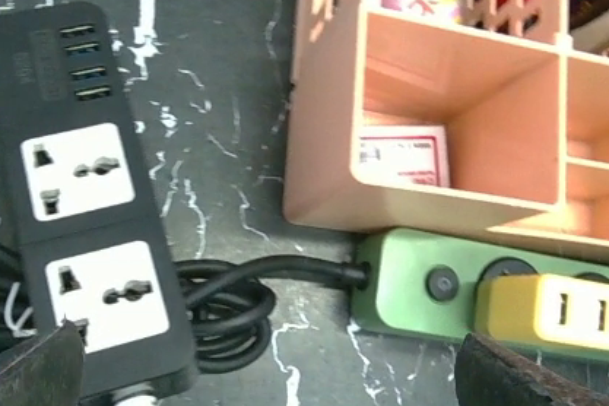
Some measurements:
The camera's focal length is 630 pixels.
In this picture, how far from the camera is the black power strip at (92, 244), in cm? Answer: 21.2 centimetres.
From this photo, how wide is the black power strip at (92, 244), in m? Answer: 0.048 metres.
